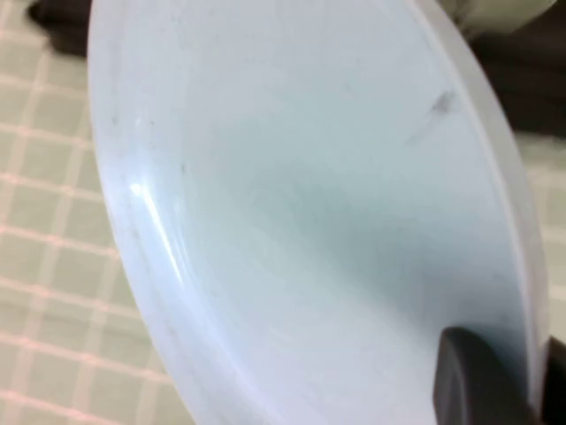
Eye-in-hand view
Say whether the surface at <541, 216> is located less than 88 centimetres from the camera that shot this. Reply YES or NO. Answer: YES
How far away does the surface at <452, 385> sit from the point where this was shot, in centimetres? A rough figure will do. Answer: About 10 centimetres
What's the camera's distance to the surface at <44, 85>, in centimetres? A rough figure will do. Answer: About 46 centimetres
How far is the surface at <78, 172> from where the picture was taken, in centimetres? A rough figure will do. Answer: About 45 centimetres
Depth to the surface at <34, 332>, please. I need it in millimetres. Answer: About 427 millimetres
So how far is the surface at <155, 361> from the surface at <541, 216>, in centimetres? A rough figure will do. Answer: About 31 centimetres
